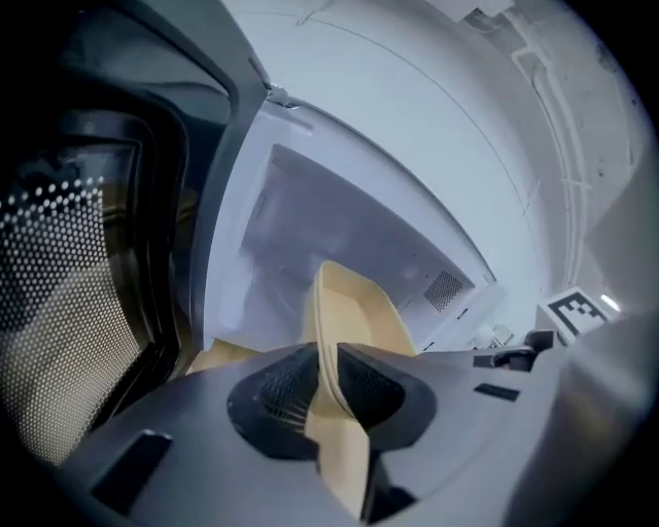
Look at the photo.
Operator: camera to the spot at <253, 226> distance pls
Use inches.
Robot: 11.2
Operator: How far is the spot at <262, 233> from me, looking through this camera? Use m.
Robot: 0.321
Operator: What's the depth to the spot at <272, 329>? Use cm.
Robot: 18.0
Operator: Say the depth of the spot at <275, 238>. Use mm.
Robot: 357
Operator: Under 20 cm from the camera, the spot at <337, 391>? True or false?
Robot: true
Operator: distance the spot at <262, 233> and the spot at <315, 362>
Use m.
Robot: 0.298
